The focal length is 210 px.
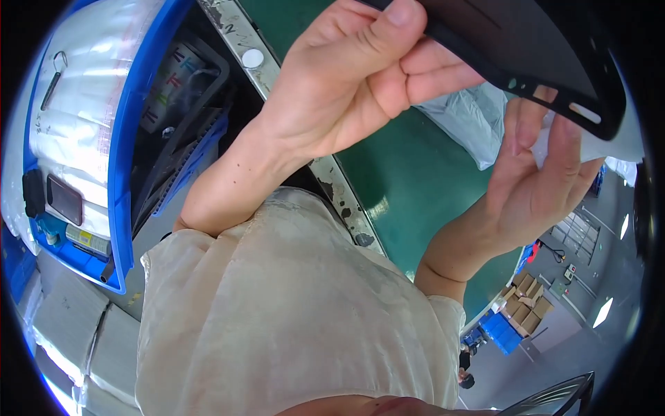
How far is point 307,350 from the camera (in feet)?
0.473

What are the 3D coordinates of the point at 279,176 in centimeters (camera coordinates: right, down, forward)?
(-3.7, -2.8, 16.5)

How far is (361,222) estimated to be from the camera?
1.307 feet

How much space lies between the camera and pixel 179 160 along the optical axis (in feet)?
1.717

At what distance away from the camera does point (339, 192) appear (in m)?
0.355

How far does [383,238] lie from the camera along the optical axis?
0.466 metres

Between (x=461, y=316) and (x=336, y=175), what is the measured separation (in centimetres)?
29.5

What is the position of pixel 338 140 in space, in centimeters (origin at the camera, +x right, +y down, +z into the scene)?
(0.7, -4.3, 12.3)

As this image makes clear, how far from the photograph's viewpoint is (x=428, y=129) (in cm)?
35.6

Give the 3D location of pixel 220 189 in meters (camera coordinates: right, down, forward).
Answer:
(-0.096, -0.021, 0.176)

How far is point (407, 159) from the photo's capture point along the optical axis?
0.388 m

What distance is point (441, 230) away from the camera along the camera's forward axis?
25.7 cm

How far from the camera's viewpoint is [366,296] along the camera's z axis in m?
0.217
